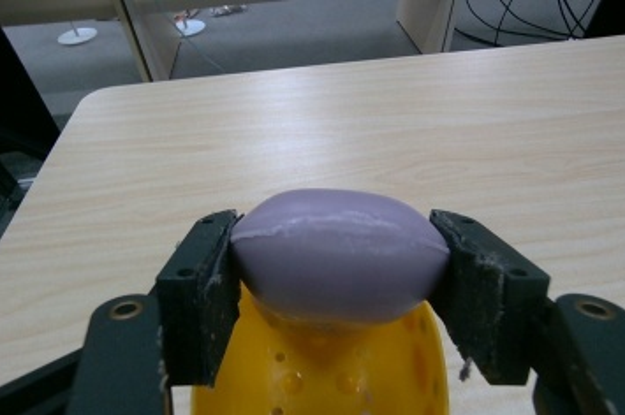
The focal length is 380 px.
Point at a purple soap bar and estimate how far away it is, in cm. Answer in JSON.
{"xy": [340, 252], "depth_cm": 7.8}
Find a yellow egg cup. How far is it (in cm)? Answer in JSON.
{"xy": [303, 373], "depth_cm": 14.0}
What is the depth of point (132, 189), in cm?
25.8
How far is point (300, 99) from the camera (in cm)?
32.8
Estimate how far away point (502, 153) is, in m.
0.269
